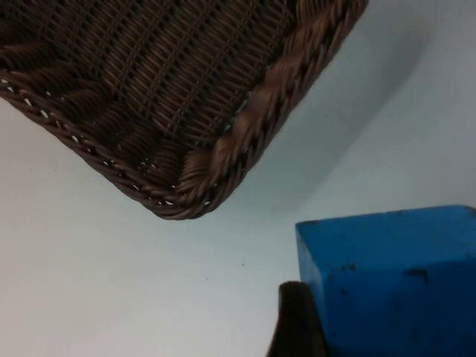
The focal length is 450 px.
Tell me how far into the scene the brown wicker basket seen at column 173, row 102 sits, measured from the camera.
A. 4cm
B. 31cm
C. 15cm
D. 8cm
B
